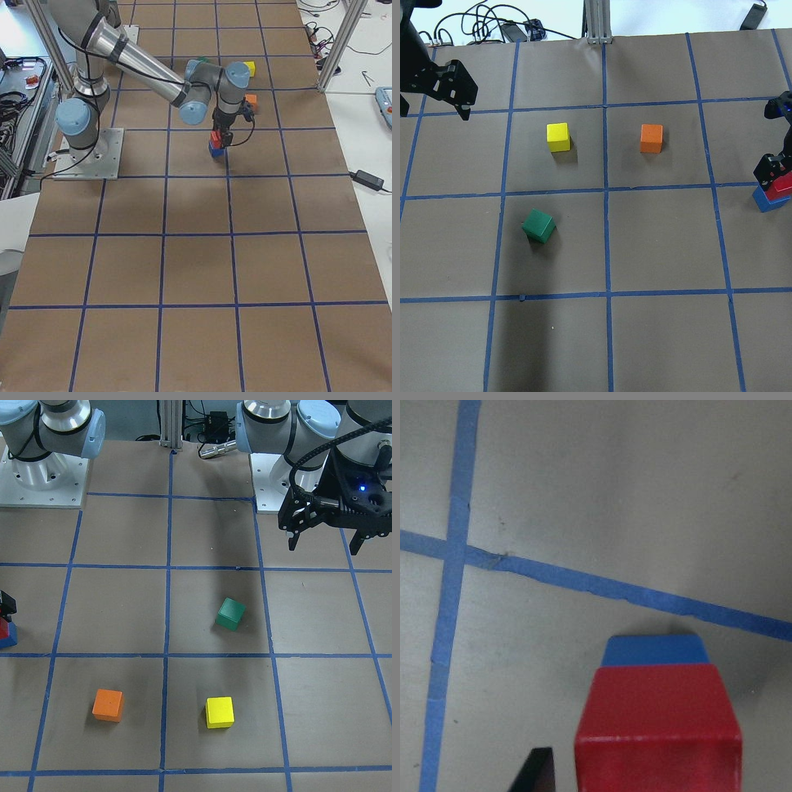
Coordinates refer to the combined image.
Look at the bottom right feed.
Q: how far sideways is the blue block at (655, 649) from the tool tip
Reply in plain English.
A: Seen from the wrist camera, the blue block at (655, 649) is offset from the fingertips by 0.6 centimeters to the left.
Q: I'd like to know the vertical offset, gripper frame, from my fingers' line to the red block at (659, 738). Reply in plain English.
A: In the wrist view, the vertical jog that puts the tool tip in line with the red block at (659, 738) is 2.4 centimeters up.
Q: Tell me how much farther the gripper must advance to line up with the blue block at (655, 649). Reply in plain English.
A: The forward distance from the fingertips along the approach axis to the blue block at (655, 649) is 3.6 centimeters.
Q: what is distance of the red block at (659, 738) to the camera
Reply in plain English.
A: The scene depth at the red block at (659, 738) is 11.9 centimeters.
